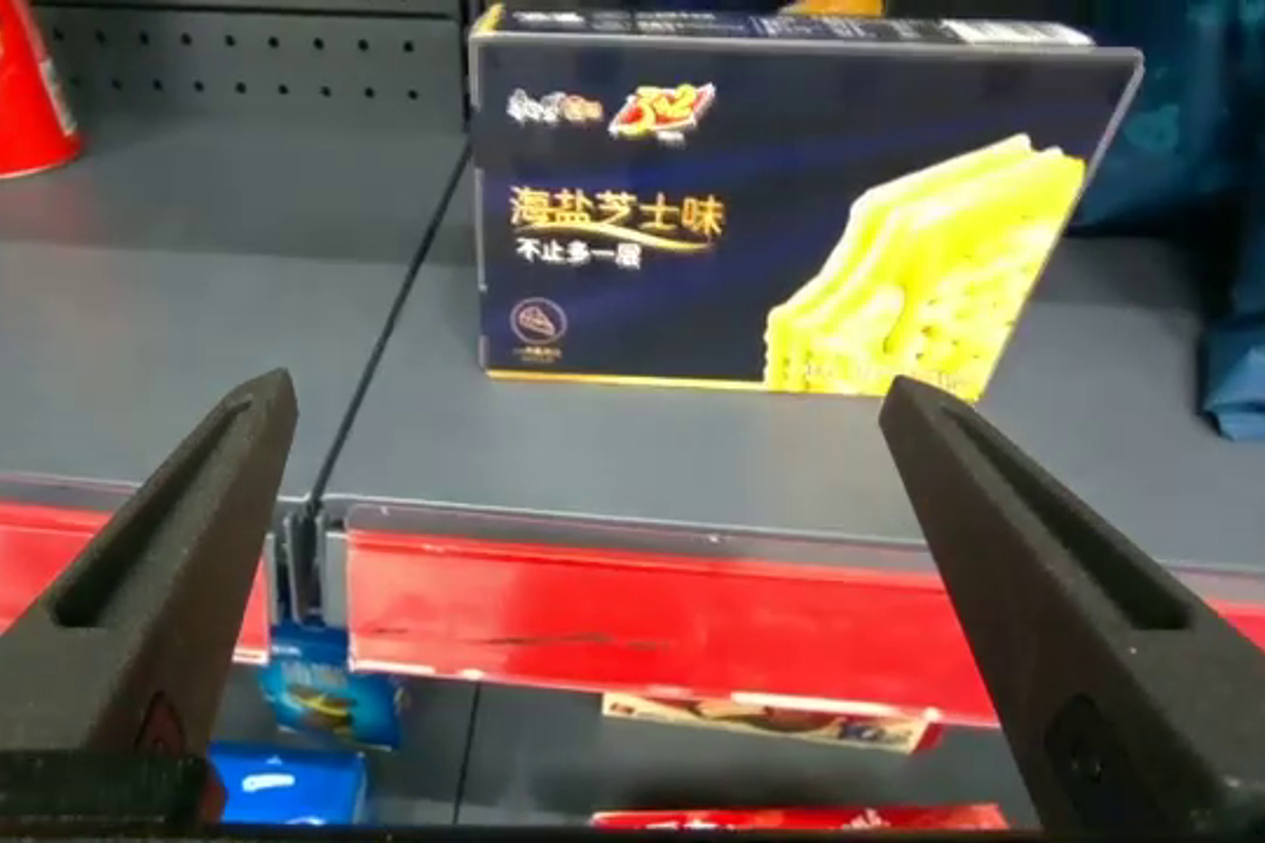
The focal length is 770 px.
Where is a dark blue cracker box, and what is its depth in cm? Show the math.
Position in the image: (781, 186)
Opposite edges: (478, 193), (1068, 213)
Size in pixels = sqrt((1068 - 478)^2 + (213 - 193)^2) = 590 px
True size: about 16.3 cm
Distance = focal length * true size / size in pixels = 770 * 16.3 / 590 = 21.3 cm
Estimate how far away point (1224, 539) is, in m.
0.207
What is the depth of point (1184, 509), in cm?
21.6
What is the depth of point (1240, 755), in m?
0.063
